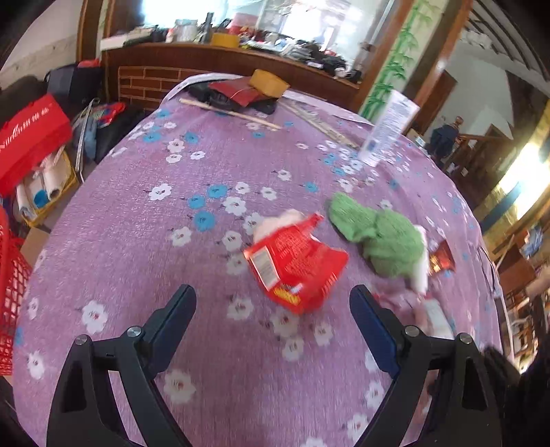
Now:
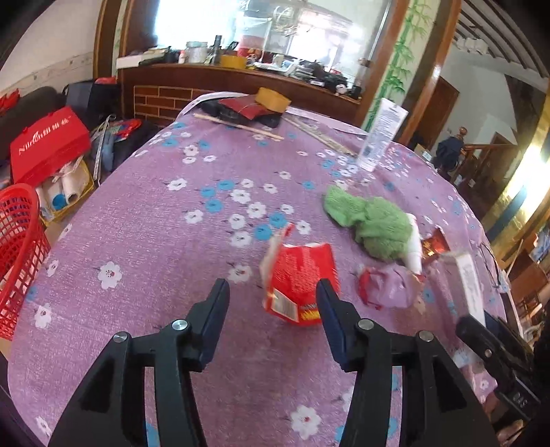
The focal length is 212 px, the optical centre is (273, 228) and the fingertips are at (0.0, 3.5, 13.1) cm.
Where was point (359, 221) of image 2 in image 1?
[369, 238]
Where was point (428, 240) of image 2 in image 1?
[435, 254]
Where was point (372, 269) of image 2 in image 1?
[381, 295]
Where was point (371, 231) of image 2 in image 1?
[382, 251]
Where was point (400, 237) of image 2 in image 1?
[412, 259]
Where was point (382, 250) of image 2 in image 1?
[392, 271]
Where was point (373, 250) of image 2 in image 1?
[381, 270]
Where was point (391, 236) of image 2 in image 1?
[404, 258]
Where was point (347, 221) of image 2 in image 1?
[355, 236]
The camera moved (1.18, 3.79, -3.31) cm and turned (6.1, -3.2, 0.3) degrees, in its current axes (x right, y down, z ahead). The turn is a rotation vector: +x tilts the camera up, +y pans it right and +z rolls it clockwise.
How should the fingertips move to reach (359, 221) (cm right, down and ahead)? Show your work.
In image 1: (369, 238)
Lens distortion: small
Corrected for the turn = (369, 238) rotated by (-6.1, 3.2, -0.3) degrees = (385, 261)
Disparity in y = 261 − 221 = 40 px
Pixels from centre = 261 − 228 = 33 px
Depth = (focal length × move down − pixels from centre × move ahead) / disparity = (212 × 3.79 − 33 × (-3.31)) / 40 = (803.48 − (-109.23)) / 40 = 912.71 / 40 = 22.8 cm
Right of the camera ≈ 9.8 cm
Down from the camera ≈ -0.9 cm
From the fingertips = (right, down, depth) − fingertips = (9.8, -0.9, 22.8) − (0.0, 3.5, 13.1) = (9.8, -4.4, 9.7) cm
Would closing now pinch that exact spot? no
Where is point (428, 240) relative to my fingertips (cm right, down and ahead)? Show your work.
In image 1: (435, 254)
Lens distortion: too large to triangulate
Depth by eye ≈ 22.8 cm
Right of the camera ≈ 20.8 cm
Down from the camera ≈ 1.6 cm
From the fingertips = (right, down, depth) − fingertips = (20.8, 1.6, 22.8) − (0.0, 3.5, 13.1) = (20.8, -1.9, 9.7) cm
Would closing now pinch that exact spot? no
